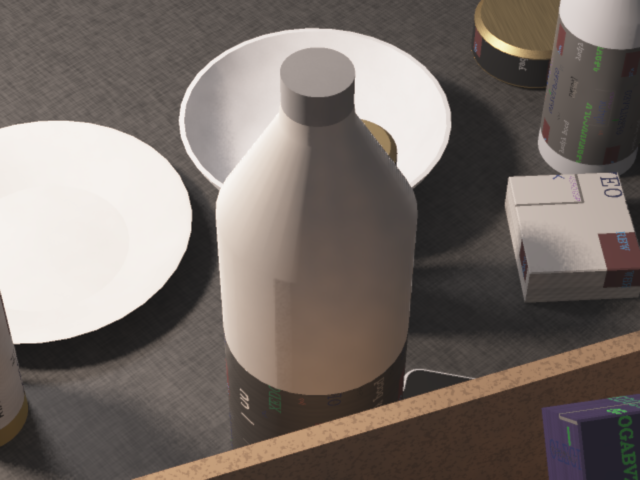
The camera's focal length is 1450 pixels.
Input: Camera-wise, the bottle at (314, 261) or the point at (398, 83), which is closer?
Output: The bottle at (314, 261)
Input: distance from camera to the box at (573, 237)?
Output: 89.9 centimetres
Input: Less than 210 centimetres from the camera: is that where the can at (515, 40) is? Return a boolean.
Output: True
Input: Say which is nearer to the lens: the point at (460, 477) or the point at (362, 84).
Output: The point at (460, 477)
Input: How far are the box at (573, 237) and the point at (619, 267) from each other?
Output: 3.5 centimetres
